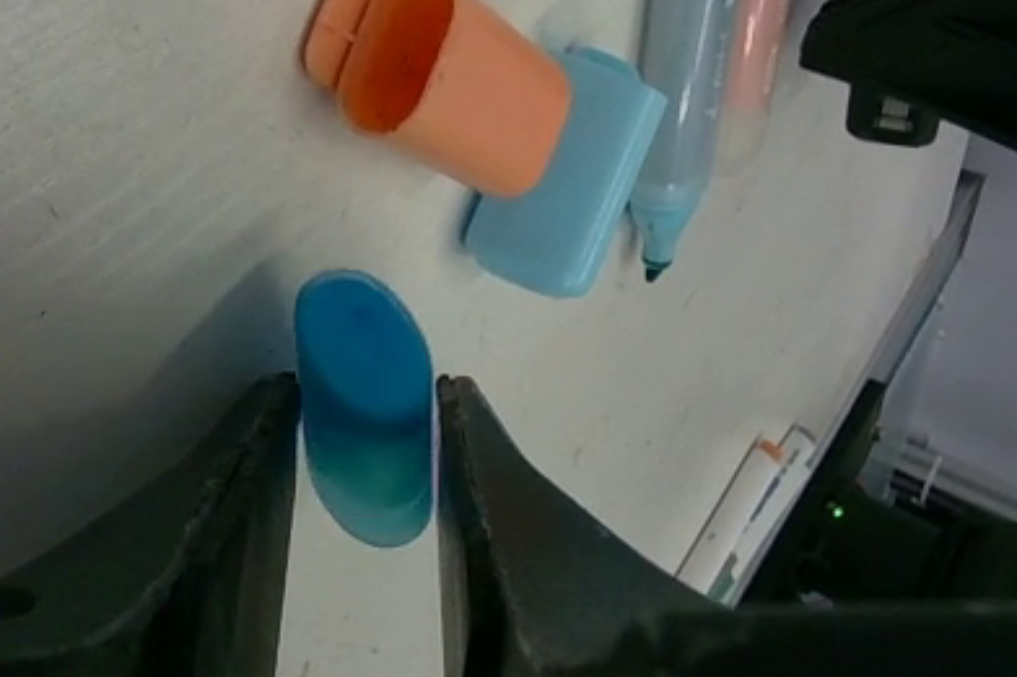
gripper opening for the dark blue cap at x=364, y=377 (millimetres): 17
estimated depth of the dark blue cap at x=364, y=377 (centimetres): 13.2
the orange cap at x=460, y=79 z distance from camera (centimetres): 13.1
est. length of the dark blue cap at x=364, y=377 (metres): 0.038
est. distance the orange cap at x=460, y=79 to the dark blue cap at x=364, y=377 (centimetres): 4.1
